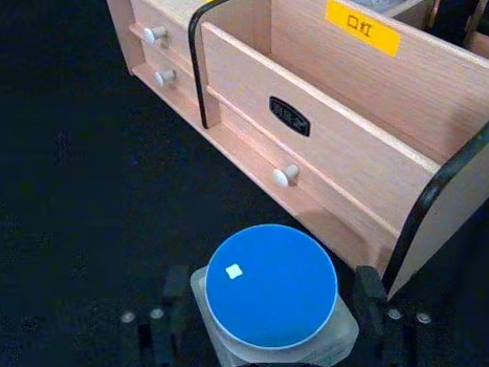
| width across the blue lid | 5.2 centimeters |
